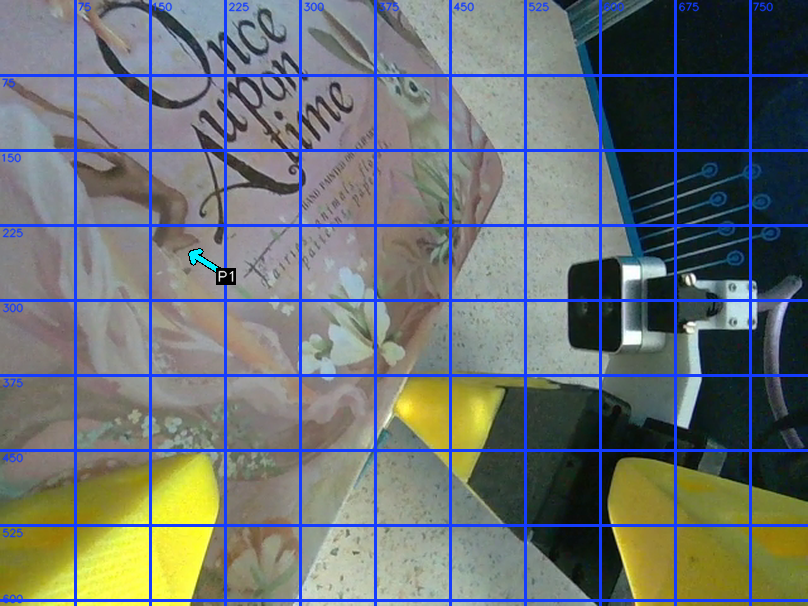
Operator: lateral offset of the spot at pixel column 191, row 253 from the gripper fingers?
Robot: 5.1 centimeters to the left
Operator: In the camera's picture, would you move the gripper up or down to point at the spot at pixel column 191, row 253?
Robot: Up
